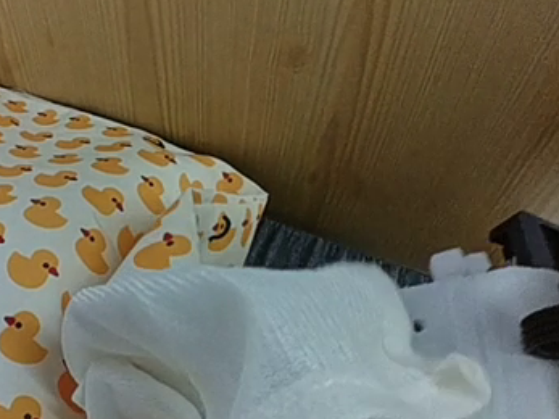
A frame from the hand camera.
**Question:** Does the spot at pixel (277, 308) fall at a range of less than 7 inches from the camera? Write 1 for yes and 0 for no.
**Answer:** 1

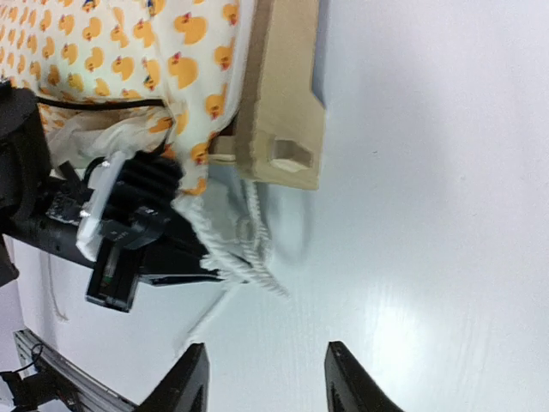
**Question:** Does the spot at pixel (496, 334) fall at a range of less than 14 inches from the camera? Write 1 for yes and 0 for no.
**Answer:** 1

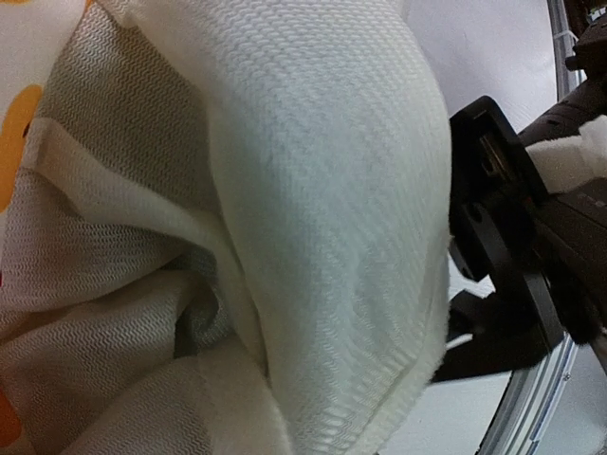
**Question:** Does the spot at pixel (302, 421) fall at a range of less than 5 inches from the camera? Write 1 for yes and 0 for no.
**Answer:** 1

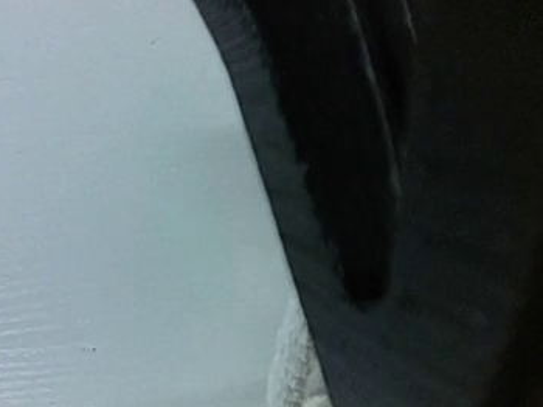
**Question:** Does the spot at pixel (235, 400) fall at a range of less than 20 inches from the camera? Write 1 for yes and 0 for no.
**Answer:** 1

